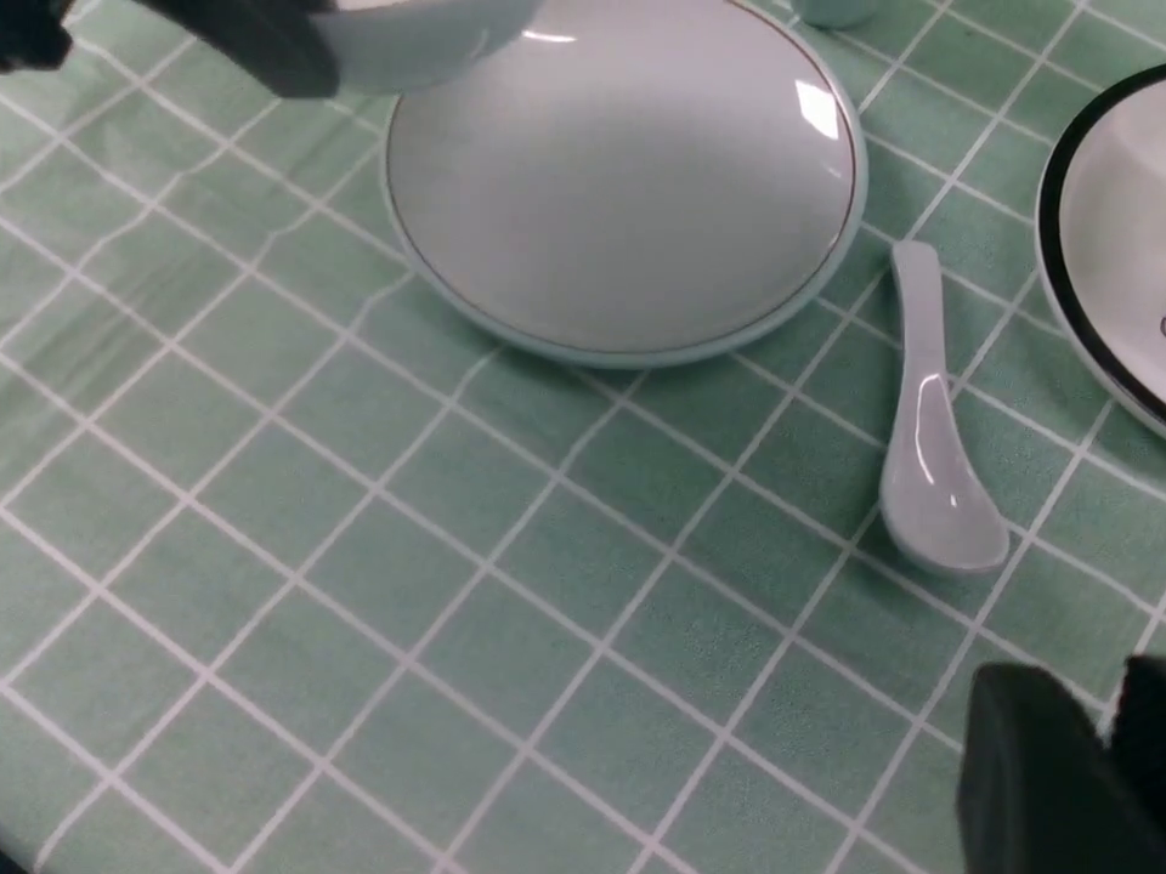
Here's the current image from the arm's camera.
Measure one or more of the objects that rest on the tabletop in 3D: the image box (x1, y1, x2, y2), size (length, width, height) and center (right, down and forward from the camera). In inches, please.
1. white spoon: [881, 242, 1009, 574], [5.2, 1.4, 0.8], [4.7, -0.4, 14.9] in

